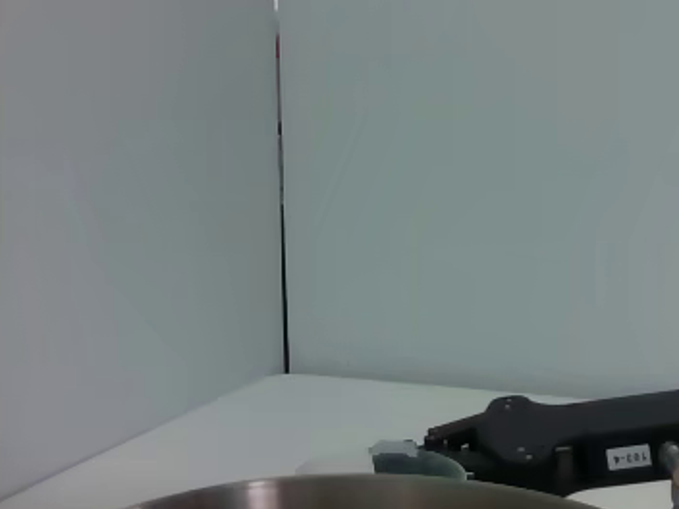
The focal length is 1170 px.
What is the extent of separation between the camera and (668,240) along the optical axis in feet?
2.904

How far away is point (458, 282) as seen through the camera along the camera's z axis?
963mm

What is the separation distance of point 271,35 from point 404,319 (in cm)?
26.8

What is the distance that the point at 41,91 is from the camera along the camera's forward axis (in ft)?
2.376

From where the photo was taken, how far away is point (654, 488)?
0.692 metres

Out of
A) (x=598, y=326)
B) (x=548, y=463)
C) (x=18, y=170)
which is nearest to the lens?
(x=548, y=463)

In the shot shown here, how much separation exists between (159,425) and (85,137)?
220 mm

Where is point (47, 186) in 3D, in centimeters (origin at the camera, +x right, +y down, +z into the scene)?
(-18.3, -4.3, 73.1)

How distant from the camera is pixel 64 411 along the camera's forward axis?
2.463ft

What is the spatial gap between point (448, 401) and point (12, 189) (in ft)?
1.229

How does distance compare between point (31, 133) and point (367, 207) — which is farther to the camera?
point (367, 207)

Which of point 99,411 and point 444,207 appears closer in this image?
point 99,411

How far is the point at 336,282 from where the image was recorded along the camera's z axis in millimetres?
1014

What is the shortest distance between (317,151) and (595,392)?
30.4 cm

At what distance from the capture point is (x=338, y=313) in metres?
1.016

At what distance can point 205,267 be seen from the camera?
909 millimetres

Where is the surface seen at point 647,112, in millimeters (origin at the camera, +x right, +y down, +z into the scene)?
(228, -106, 881)

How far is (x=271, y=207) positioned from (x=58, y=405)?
0.321m

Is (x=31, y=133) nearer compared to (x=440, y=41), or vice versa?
(x=31, y=133)

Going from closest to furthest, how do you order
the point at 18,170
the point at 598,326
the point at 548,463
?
the point at 548,463 → the point at 18,170 → the point at 598,326

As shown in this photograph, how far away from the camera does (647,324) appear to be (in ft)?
2.950

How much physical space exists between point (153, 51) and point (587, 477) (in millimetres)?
469

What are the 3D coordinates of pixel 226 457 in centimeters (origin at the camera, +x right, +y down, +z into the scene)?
(-7.4, 13.3, 76.9)
